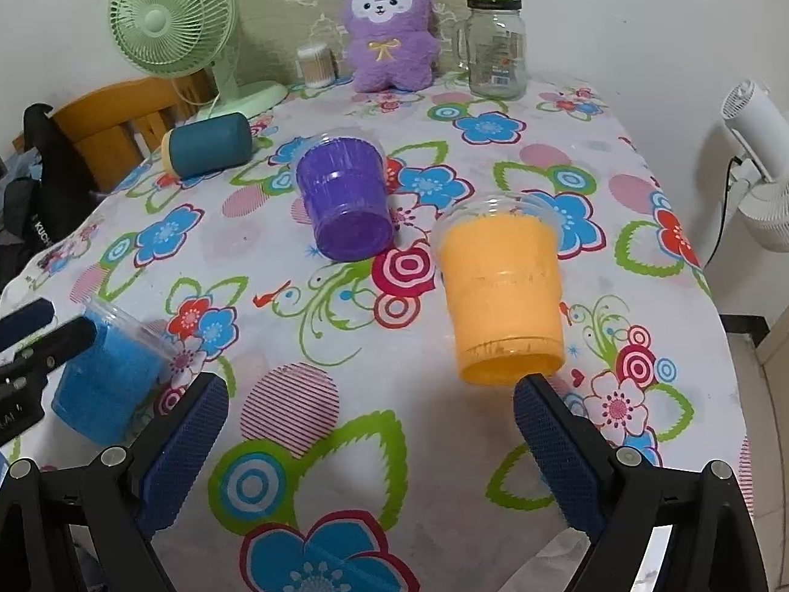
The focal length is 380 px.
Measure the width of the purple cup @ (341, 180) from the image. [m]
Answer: 0.058m
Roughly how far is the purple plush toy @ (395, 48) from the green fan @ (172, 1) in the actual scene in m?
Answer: 0.327m
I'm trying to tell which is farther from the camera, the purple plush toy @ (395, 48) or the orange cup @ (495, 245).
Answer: The purple plush toy
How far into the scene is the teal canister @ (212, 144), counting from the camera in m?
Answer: 0.395m
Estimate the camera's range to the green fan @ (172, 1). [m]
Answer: 0.354m
